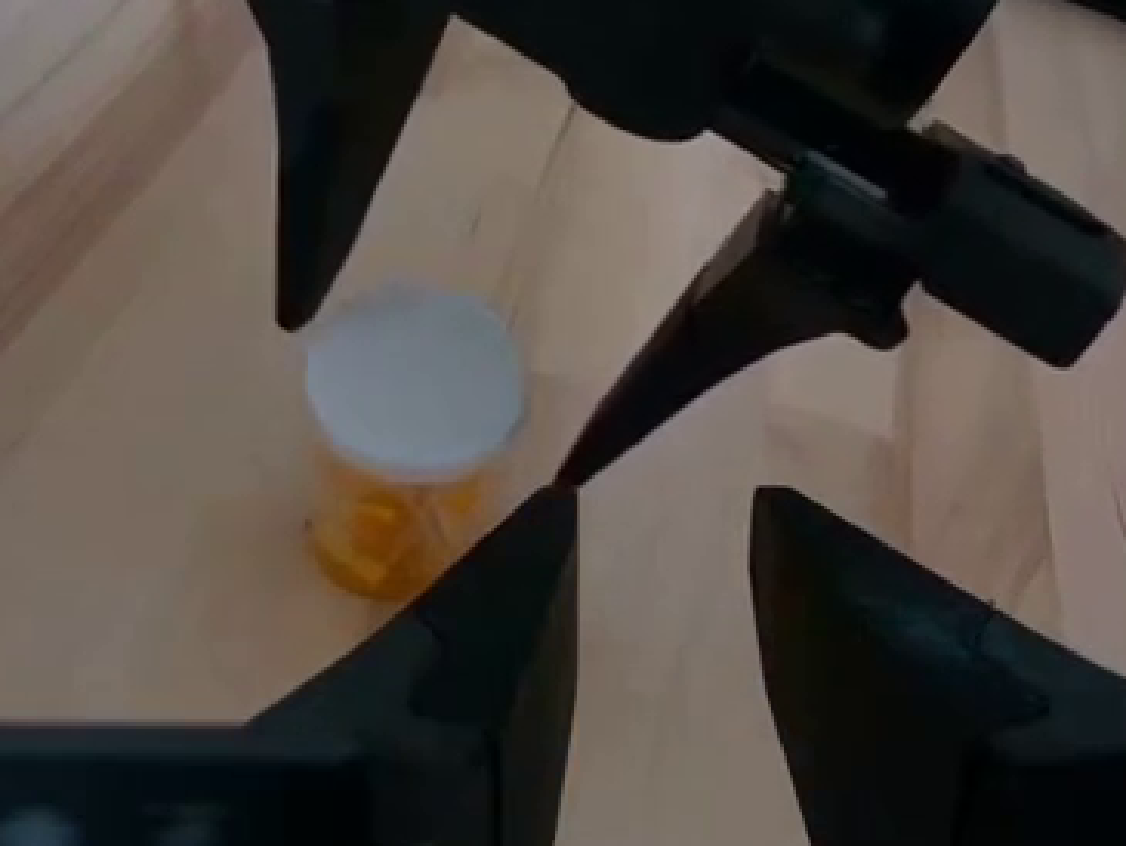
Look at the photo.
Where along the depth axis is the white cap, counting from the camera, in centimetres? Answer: 20 centimeters
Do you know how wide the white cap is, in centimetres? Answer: 4 centimeters
